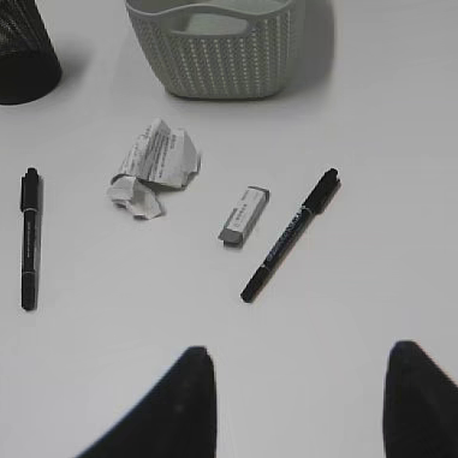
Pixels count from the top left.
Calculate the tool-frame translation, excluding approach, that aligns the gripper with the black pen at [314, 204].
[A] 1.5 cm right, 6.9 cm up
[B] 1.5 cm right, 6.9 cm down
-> [B]
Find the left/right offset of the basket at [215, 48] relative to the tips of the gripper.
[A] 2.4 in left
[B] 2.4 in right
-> [A]
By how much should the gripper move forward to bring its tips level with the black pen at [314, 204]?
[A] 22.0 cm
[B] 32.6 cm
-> [B]
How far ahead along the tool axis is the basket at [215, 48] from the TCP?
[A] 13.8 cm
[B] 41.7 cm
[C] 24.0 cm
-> [B]
